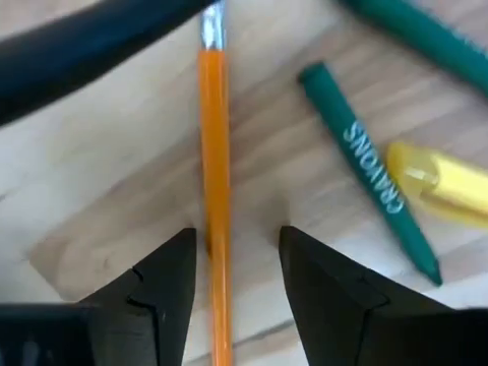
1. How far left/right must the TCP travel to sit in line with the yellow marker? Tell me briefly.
6.2 cm to the right, roughly.
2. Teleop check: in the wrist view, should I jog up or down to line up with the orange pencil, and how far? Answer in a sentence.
Nudge it 2.3 cm up.
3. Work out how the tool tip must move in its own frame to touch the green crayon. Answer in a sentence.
The fingertips need to go 3.9 cm to the right, 1.9 cm up and 0.4 cm back.
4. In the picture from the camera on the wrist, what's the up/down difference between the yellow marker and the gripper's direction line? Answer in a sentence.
Move 2.4 cm up.
